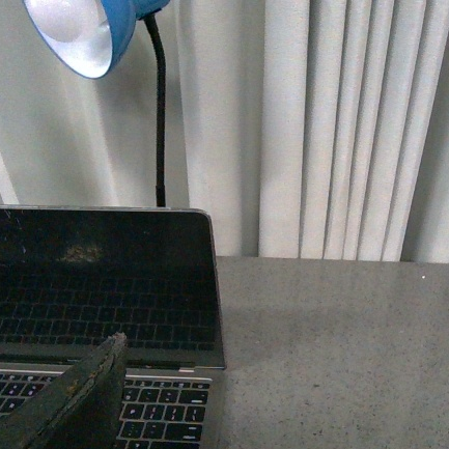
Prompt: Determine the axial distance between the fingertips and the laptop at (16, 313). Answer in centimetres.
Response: 22.2 cm along the approach axis.

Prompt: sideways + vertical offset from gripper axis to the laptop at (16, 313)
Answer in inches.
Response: You'd move 9.1 in left and 6.6 in down.

